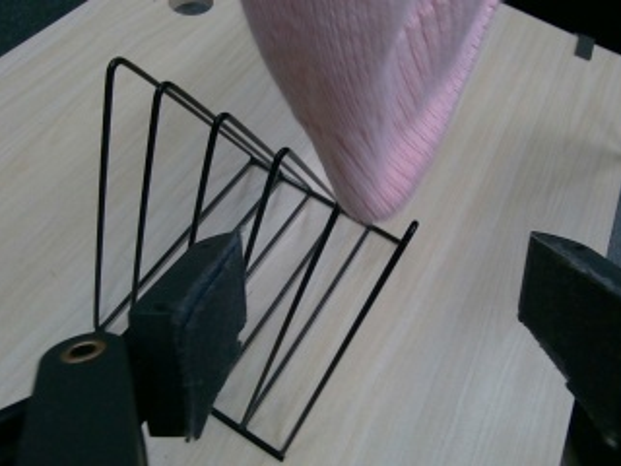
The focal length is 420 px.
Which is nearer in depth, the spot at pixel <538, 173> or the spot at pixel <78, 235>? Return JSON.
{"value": "spot at pixel <78, 235>"}

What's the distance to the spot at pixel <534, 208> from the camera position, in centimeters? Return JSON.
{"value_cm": 39.1}

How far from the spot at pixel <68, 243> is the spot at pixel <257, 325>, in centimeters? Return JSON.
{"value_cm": 16.7}

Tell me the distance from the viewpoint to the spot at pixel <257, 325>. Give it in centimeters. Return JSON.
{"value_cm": 32.7}

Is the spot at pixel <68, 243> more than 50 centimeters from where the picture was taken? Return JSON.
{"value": false}

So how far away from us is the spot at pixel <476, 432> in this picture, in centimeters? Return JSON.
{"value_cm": 29.8}

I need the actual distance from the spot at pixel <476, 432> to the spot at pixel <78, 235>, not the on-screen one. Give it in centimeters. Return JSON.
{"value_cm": 34.6}

